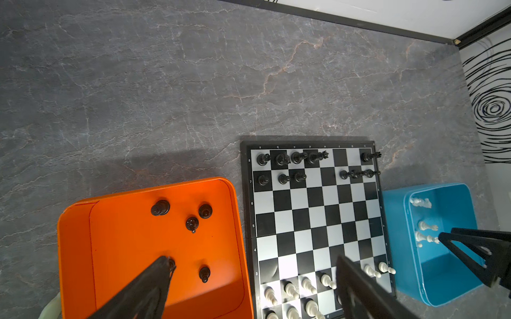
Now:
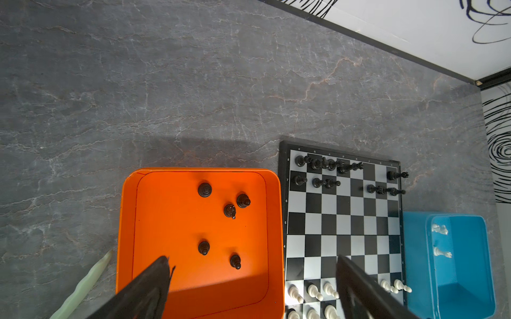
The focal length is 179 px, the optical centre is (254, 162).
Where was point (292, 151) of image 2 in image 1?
[253, 151]
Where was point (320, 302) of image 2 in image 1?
[300, 299]
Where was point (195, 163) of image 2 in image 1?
[149, 181]
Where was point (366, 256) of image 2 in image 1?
[345, 244]
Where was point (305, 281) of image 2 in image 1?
[282, 280]
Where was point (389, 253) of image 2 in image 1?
[370, 237]
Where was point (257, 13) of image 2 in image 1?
[199, 10]
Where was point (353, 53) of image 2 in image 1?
[312, 34]
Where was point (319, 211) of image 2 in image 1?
[289, 208]
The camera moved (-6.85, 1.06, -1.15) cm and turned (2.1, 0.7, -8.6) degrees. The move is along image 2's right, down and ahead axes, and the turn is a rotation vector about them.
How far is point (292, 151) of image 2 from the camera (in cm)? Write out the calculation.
Match in image 1: (253, 151)
Lens distortion: small
With the camera's turn undone = (253, 151) rotated by (-2.1, -0.7, 8.6) degrees = (252, 157)
Shift in x = 252 - 292 = -40 px
Pixels from centre = 252 - 254 = -2 px
Depth = (focal length * move right - pixels from centre * move ahead) / shift = (179 * (-6.85) - (-2) * (-1.15)) / (-40) = (-1226.15 - 2.3) / (-40) = -1228.45 / (-40) = 30.7 cm
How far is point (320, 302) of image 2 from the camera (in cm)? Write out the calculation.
Match in image 1: (300, 299)
Lens distortion: small, but non-square pixels can throw off triangulation
Depth ≈ 28.5 cm
